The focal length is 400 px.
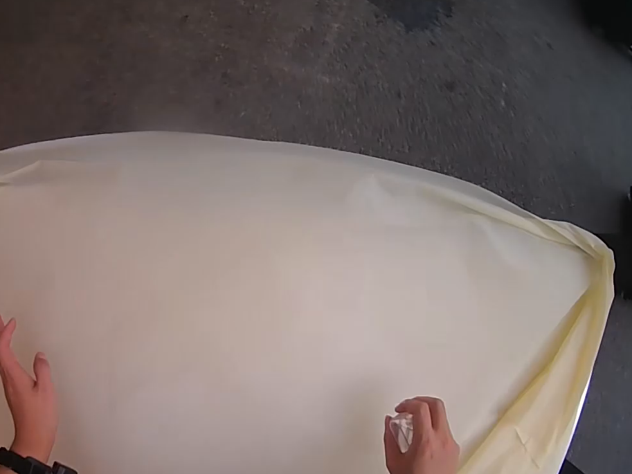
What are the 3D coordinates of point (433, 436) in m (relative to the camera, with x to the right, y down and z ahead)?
(0.139, 0.212, 0.384)

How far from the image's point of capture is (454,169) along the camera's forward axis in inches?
45.25

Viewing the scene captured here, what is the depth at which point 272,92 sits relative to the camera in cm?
109.2

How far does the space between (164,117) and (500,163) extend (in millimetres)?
1046

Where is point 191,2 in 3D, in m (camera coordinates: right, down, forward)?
(-0.354, -0.768, 1.061)

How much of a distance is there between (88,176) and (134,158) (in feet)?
0.217

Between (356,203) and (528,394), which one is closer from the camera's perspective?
(356,203)

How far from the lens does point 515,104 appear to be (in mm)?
1204

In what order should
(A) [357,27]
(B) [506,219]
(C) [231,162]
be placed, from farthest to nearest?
(A) [357,27], (B) [506,219], (C) [231,162]

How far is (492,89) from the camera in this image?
1.203 metres

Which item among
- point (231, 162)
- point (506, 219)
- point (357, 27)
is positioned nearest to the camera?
point (231, 162)

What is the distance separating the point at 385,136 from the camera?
1.129 m

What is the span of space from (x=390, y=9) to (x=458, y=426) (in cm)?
122.2

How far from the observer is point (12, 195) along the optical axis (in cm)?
43.7

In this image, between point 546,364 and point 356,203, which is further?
point 546,364

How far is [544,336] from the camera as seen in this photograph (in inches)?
21.93

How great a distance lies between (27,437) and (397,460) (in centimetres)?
42.1

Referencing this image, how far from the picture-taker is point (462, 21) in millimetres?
1200

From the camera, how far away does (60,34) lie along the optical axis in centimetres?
102.4

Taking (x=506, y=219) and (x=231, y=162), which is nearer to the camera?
(x=231, y=162)

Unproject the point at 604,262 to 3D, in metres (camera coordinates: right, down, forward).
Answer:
(0.509, 0.019, 0.553)

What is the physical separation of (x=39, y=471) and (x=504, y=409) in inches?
26.38

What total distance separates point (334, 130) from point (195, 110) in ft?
1.309
